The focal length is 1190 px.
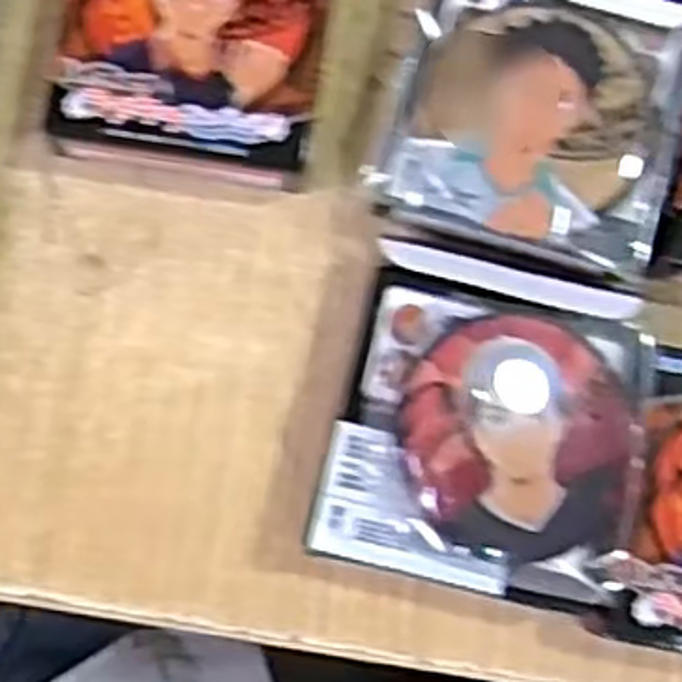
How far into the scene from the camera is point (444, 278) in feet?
0.927

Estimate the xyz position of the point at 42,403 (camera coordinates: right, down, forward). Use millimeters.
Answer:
(-75, 16, 294)

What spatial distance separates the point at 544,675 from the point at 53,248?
6.41 inches

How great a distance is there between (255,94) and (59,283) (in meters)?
0.069

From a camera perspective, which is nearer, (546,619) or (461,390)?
(461,390)

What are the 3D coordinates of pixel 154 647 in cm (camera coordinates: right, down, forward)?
(-6.9, 11.3, 43.7)

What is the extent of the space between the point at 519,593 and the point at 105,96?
15.3 cm

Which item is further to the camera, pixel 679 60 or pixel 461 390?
pixel 679 60

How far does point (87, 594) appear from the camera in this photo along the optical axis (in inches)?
11.45

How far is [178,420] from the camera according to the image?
29.8cm

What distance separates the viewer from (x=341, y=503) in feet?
0.906

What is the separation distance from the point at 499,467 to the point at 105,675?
22.3 cm

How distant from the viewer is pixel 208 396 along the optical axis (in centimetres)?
29.9

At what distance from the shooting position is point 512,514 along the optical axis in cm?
26.7

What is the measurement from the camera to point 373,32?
1.026 feet

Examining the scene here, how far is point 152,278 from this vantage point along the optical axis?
0.301m

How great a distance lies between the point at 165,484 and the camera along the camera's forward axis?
29.6cm

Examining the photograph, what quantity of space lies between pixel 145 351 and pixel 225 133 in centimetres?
5.9

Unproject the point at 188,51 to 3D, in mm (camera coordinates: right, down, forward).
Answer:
(-37, -70, 285)

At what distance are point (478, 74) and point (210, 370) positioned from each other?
9.8cm
